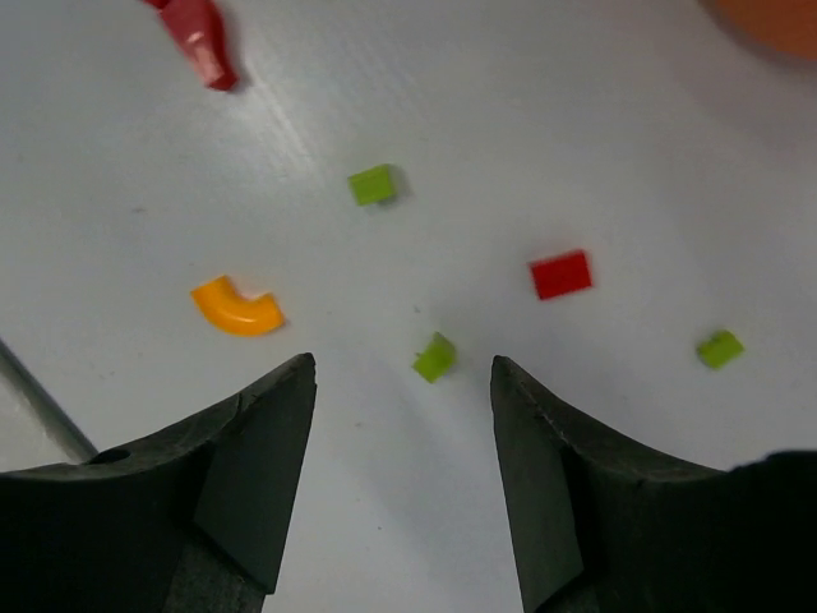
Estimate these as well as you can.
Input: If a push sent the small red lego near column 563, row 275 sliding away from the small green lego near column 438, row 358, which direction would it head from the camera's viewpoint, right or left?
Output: right
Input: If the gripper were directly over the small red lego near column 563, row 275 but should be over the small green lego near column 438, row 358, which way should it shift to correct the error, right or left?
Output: left
